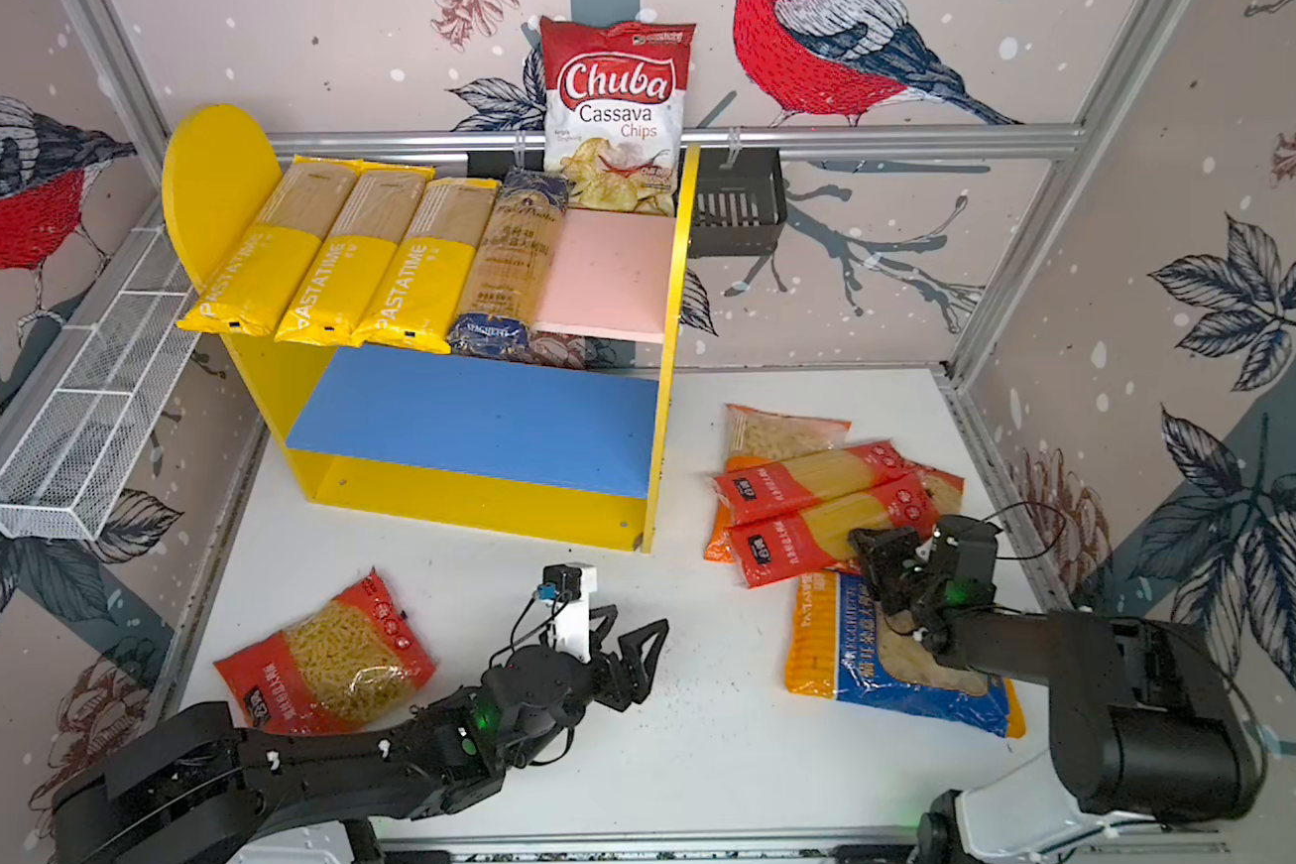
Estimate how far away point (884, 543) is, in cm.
85.8
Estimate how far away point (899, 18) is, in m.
0.863
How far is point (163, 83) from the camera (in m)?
0.903
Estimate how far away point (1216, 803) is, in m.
0.447
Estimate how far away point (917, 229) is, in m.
1.084
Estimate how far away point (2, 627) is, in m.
0.698
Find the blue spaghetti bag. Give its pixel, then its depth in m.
(520, 253), 0.750 m
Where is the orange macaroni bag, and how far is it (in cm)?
(753, 435), 108.8 cm
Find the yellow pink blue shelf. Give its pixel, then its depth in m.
(563, 435), 0.961 m
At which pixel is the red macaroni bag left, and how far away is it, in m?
(337, 669), 0.863 m
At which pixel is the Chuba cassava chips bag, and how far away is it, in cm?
(615, 90), 85.8 cm
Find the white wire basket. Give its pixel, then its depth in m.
(61, 481), 0.707 m
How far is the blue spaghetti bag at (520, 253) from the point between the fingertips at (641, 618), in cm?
41.0
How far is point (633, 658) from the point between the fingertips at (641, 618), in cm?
9.4
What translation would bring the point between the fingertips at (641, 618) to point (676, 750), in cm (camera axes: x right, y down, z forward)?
4.7, 17.1, 6.4
